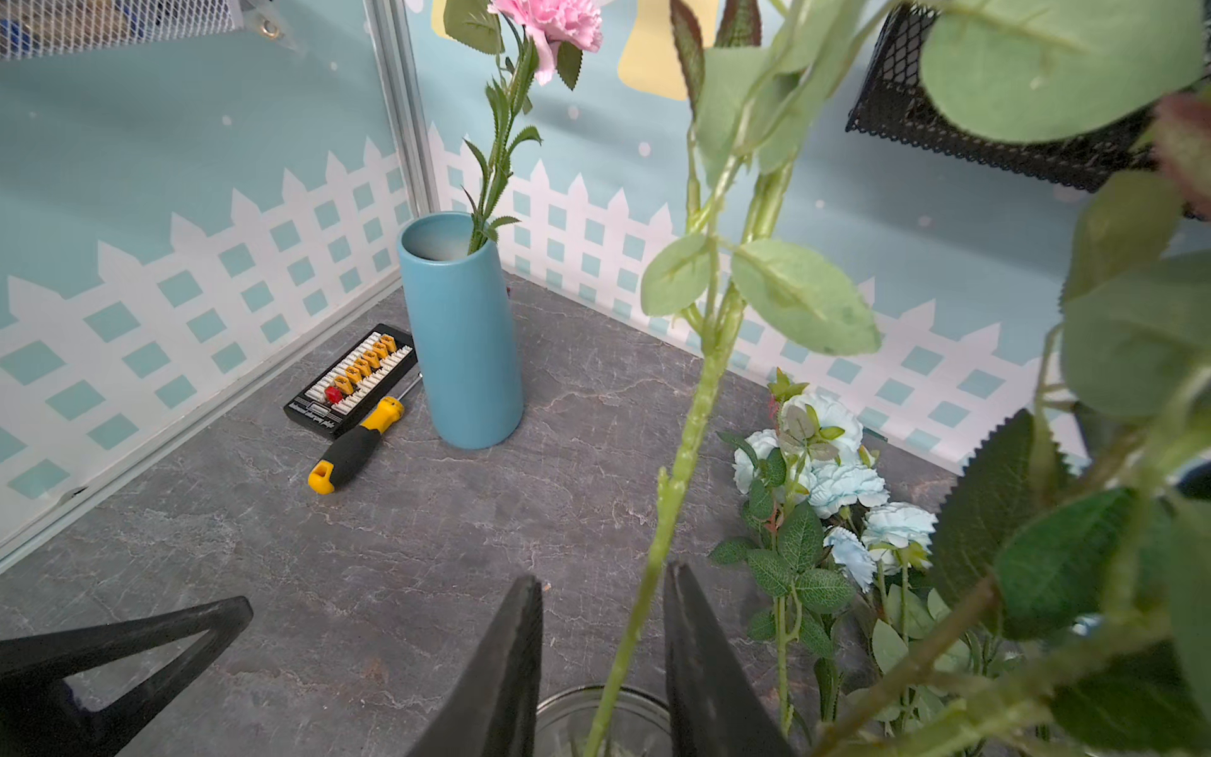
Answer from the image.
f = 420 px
Okay, and how long is the blue vase located at x=460, y=316 in millimetres? -> 217
Determine the physical width of the blue vase located at x=460, y=316. [millimetres] -> 83
Find the distance between the yellow-and-black screwdriver located at x=347, y=455 and the blue vase located at x=460, y=316. [millimetres] -> 186
